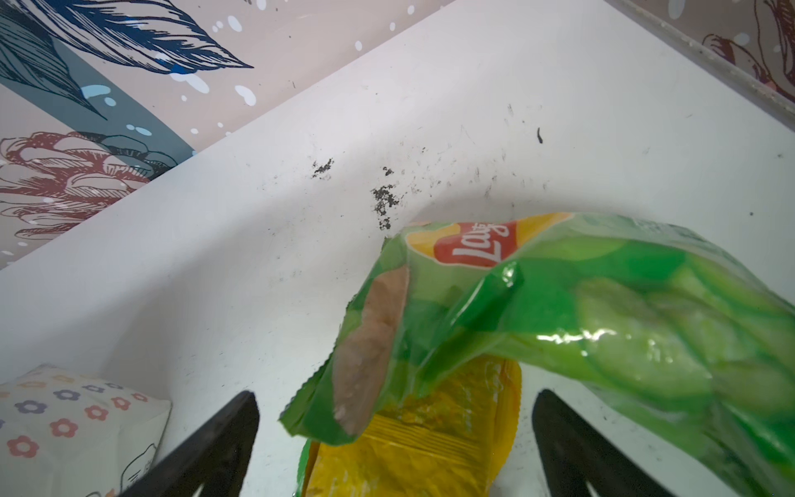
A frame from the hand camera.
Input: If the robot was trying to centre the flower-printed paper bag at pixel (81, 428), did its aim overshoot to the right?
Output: Yes.
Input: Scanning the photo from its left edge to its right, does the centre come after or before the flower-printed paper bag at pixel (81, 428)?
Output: After.
